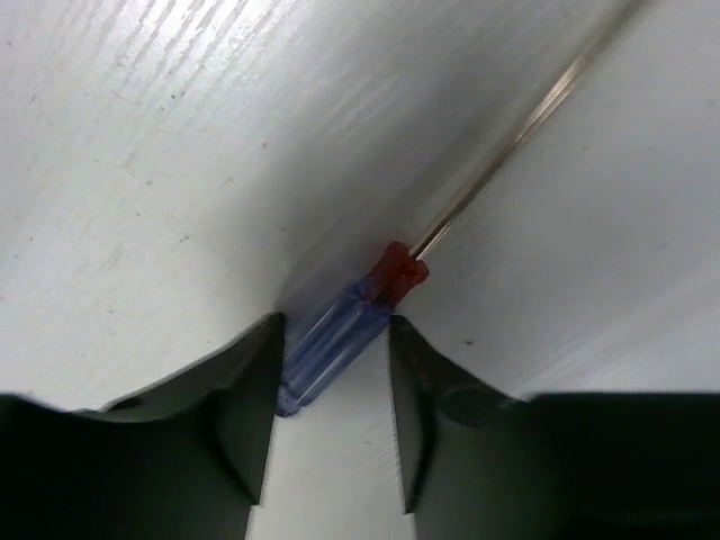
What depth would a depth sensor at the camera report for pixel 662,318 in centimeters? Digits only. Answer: 15
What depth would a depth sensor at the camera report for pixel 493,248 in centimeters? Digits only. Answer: 14
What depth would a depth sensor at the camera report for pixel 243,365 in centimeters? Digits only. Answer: 10
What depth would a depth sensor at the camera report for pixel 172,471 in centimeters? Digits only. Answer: 6
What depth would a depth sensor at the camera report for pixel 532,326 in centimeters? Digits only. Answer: 15
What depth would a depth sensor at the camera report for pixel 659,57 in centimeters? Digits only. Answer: 11
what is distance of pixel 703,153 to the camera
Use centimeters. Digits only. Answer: 12
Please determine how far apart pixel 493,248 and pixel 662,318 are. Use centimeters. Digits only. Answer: 7
